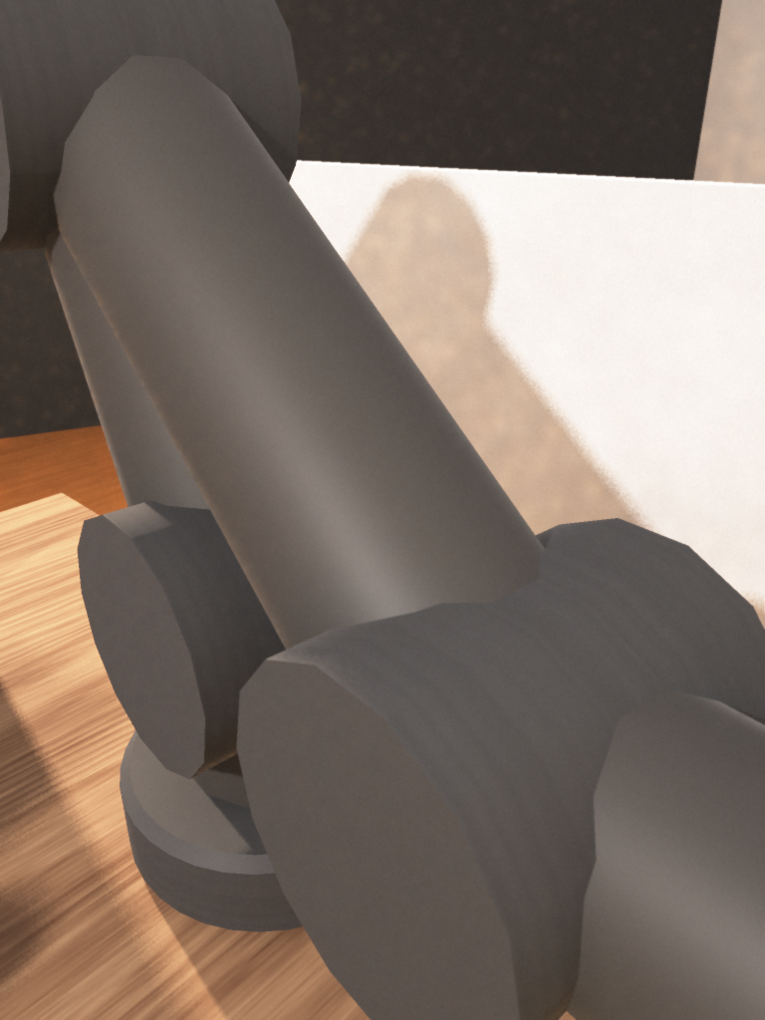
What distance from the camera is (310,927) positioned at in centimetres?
18.2

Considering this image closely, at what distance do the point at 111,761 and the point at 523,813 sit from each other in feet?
0.846

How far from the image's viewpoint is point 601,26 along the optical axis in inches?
139.05

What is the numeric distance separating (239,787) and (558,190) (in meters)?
0.298

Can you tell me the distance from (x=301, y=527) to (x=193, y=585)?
0.188 feet

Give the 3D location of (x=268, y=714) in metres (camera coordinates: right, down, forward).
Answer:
(-0.024, 0.042, 0.166)

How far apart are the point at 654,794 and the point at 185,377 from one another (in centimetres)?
13.7

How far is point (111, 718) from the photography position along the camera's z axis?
0.364 m

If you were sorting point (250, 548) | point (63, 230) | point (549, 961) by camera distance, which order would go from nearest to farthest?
1. point (549, 961)
2. point (250, 548)
3. point (63, 230)

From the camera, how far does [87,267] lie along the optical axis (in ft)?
0.734

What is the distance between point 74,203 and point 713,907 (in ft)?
0.721

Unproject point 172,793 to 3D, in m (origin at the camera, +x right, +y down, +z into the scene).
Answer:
(-0.072, 0.098, 0.278)

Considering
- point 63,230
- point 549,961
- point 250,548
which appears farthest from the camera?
point 63,230

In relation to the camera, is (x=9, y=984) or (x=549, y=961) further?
(x=9, y=984)

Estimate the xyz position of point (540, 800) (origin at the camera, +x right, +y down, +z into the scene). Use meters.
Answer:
(0.026, 0.048, 0.132)

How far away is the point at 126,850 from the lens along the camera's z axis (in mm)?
299

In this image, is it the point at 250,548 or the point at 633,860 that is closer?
the point at 633,860

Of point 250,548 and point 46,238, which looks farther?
point 46,238

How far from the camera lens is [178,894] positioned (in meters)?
0.266

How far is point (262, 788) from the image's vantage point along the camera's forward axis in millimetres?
180

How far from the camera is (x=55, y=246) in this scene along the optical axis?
0.241 meters

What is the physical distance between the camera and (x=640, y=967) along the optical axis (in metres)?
0.126

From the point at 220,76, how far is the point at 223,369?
109 mm
